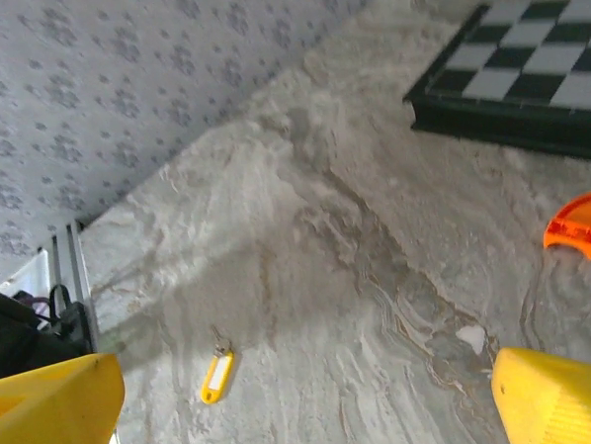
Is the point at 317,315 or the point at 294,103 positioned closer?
the point at 317,315

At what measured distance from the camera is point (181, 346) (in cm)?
39.1

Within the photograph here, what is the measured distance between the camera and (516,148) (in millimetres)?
358

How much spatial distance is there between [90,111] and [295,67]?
33.5 cm

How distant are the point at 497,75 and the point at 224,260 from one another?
13.44 inches

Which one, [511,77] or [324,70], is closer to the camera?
[511,77]

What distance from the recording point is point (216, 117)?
0.71 metres

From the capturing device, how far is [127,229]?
0.57 m

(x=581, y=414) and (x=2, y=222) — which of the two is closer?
(x=581, y=414)

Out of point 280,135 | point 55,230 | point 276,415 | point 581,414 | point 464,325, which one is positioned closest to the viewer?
point 581,414

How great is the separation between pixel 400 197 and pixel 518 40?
0.670 feet

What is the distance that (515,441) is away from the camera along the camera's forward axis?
8.5 cm

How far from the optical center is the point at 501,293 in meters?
0.29

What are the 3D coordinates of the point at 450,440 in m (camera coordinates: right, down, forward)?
(0.100, 0.141, 0.244)

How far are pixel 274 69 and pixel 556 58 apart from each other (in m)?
0.48

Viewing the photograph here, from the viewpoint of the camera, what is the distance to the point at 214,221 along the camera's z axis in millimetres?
492

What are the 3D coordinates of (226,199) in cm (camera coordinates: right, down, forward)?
(-9.0, -3.0, 51.0)

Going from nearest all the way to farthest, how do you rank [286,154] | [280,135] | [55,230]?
[286,154]
[280,135]
[55,230]

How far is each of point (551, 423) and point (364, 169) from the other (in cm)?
37.3

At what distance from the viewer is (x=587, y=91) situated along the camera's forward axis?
0.31 metres

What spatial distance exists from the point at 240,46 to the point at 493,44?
0.42m

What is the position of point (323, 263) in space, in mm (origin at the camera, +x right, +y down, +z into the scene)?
(28, 40, 376)

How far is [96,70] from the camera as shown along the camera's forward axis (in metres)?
0.58
